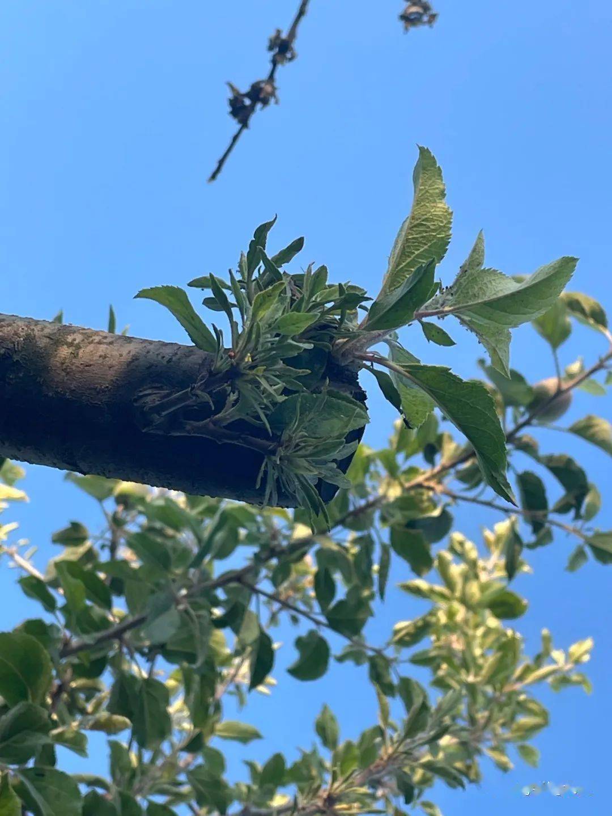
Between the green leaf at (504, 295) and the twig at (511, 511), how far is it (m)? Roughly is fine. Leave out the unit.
0.47

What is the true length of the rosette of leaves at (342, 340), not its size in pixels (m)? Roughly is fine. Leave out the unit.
0.20

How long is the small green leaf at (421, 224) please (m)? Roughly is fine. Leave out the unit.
0.07

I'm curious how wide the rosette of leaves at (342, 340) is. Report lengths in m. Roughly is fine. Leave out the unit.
0.13

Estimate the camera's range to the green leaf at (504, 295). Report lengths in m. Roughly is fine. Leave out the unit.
0.52

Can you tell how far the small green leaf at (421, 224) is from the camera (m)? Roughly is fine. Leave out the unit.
0.52

